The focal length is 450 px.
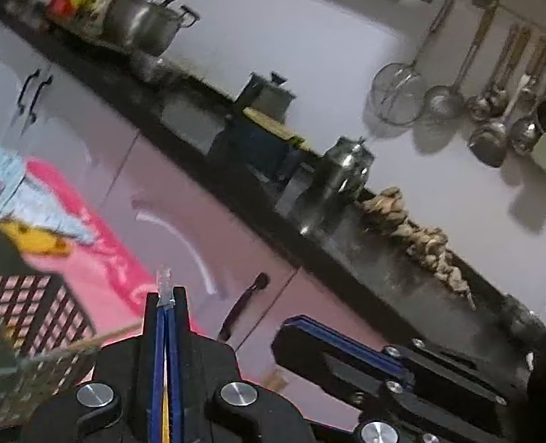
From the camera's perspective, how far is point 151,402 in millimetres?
77

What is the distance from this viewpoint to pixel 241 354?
663mm

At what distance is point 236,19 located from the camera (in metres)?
1.345

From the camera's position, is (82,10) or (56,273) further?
(82,10)

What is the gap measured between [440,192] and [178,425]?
1.087 m

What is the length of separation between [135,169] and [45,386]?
56.0 centimetres

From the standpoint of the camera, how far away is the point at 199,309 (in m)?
0.701

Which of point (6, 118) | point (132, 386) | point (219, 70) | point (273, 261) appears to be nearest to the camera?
point (132, 386)

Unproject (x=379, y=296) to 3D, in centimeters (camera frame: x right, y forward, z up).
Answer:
(13.6, 54.8, -9.3)

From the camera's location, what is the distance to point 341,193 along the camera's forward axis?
0.939 metres

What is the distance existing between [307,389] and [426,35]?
915 millimetres

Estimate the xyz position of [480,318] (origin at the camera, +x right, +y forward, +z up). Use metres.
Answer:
(0.427, 0.816, -0.192)

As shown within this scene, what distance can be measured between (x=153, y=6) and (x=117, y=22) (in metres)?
0.115

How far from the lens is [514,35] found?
944 millimetres

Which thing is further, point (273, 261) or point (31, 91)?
point (31, 91)

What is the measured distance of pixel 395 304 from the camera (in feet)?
1.833

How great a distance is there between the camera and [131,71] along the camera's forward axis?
94.6 cm

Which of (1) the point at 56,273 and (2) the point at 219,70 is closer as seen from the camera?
(1) the point at 56,273

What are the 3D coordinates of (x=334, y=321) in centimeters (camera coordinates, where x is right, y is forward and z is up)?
(8.7, 59.7, -13.4)

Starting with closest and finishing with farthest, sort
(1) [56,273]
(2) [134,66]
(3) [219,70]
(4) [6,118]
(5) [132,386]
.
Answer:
1. (5) [132,386]
2. (1) [56,273]
3. (2) [134,66]
4. (4) [6,118]
5. (3) [219,70]

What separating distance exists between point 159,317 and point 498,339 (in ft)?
2.787

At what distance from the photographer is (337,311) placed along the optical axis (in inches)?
23.39

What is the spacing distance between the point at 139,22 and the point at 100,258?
0.821 m
